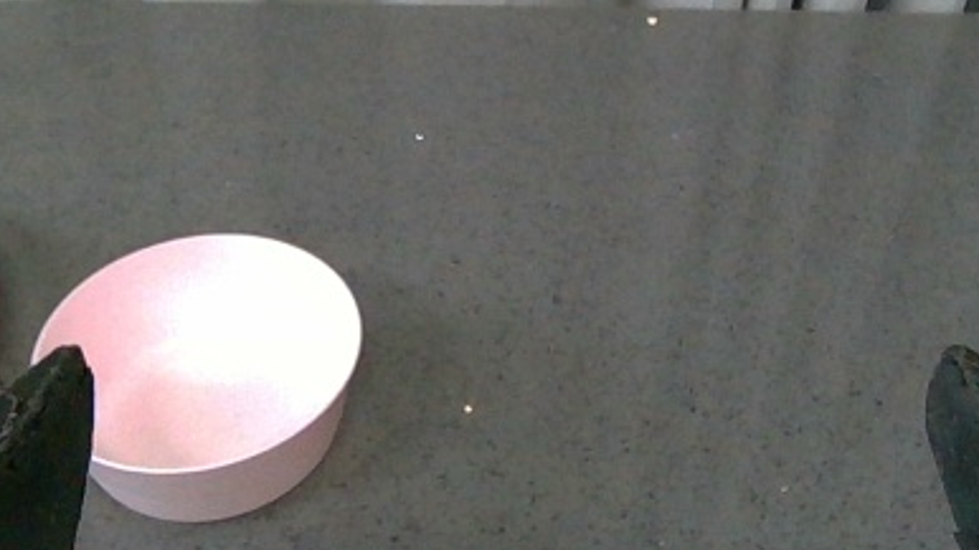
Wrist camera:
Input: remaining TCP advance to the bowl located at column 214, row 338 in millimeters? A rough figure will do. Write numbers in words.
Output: two hundred sixty-five millimetres
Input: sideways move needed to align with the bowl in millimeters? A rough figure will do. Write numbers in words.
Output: left by one hundred two millimetres
